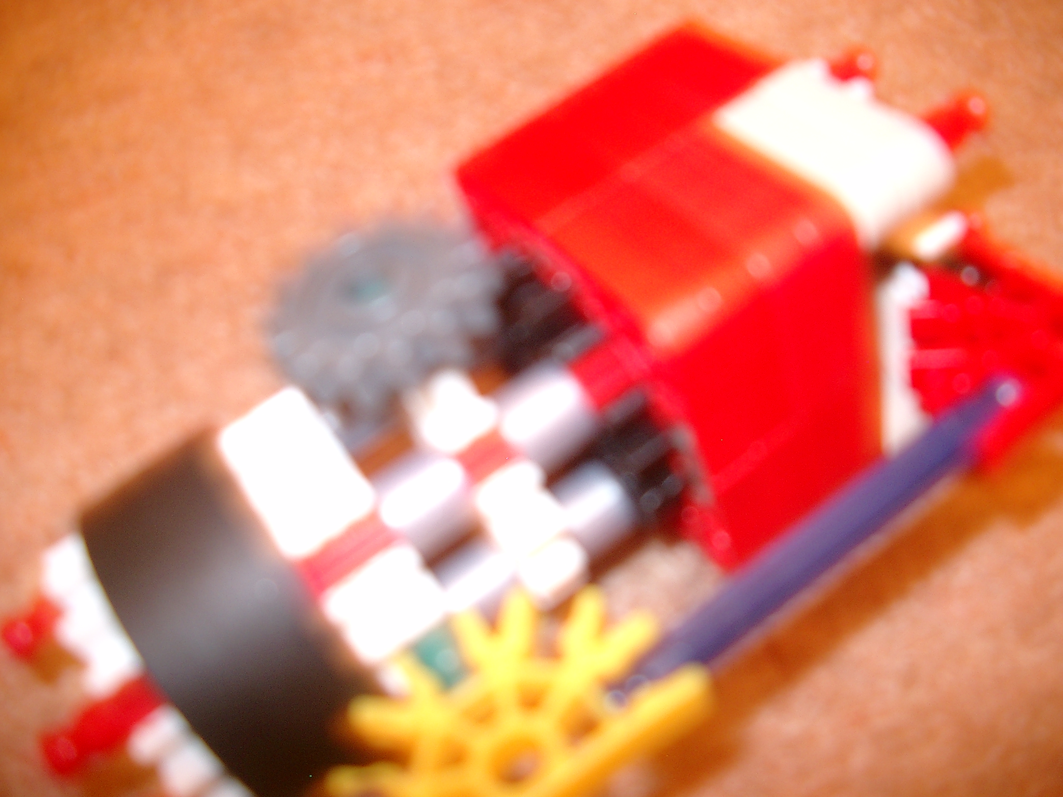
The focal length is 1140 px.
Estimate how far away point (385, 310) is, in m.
0.134
